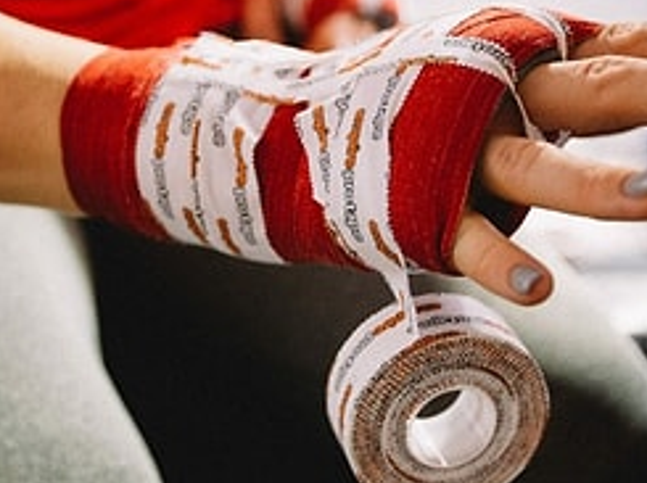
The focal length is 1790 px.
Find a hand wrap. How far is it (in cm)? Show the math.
Position in the image: (305, 141)
Endpoints: (67, 167), (590, 30)
Size in pixels = √((590 − 67)² + (167 − 30)²) = 541 px
Actual size ≈ 18.3 cm
Distance = focal length × actual size ÷ size in pixels = 1790 × 18.3 ÷ 541 = 60.5 cm
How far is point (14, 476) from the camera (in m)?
0.716
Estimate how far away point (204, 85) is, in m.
0.624
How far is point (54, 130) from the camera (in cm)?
64.3
